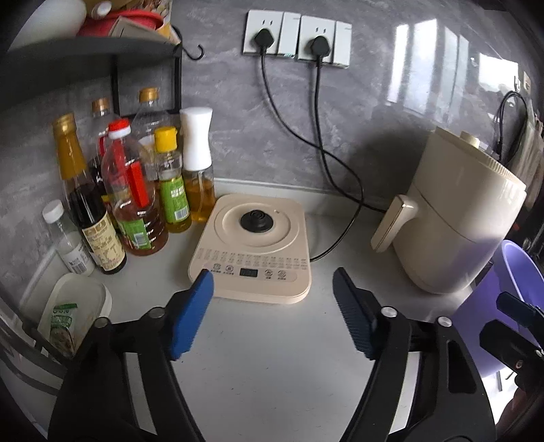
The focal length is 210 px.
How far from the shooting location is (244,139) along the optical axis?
36.9 cm

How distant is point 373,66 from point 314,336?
438mm

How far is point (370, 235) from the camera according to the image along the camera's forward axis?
40.4 cm

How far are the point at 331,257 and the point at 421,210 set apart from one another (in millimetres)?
176

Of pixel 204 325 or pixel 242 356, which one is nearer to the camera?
pixel 242 356

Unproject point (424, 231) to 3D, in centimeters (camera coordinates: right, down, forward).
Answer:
(24.8, 2.1, 27.4)

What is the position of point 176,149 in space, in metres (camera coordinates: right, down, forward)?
(-0.147, -0.106, 0.287)

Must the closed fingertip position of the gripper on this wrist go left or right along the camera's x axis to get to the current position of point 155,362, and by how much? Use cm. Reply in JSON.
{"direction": "left", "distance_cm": 3.6}

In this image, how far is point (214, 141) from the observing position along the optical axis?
14.71 inches

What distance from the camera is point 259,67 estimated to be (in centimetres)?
28.6

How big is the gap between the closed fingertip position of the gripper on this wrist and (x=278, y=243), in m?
0.194

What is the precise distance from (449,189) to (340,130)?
0.221 meters

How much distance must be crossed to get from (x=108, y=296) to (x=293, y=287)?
0.267m

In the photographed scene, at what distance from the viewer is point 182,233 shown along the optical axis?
361mm

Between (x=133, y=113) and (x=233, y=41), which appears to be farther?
(x=133, y=113)

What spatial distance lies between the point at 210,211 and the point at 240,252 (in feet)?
0.425

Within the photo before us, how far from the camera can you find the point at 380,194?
0.424 m

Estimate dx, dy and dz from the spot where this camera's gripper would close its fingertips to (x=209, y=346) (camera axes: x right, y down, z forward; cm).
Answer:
(-7.5, 11.9, 7.9)

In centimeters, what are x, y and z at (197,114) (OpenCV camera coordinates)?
(-11.2, -15.6, 27.2)

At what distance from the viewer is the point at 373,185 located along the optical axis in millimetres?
411

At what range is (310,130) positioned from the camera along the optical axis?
0.353m

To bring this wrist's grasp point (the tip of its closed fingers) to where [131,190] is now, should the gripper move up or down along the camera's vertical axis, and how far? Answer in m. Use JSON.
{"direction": "up", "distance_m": 0.074}

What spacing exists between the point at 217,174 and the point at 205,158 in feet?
0.284

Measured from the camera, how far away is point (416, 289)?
293 mm

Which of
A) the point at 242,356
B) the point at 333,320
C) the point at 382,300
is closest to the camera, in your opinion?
the point at 242,356

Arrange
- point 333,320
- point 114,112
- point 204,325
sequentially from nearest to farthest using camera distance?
point 204,325 < point 333,320 < point 114,112

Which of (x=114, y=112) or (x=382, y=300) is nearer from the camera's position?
(x=382, y=300)
